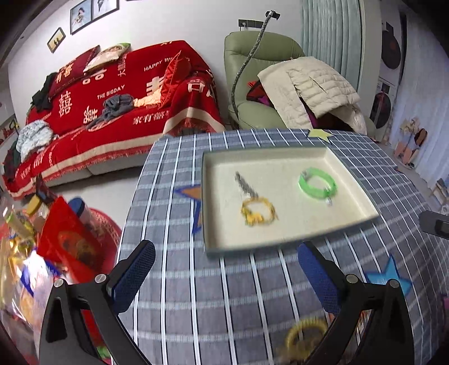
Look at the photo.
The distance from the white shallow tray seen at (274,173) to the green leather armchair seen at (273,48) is 128 centimetres.
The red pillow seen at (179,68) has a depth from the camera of 84 centimetres.
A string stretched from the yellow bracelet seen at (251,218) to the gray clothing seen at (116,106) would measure 131 centimetres.
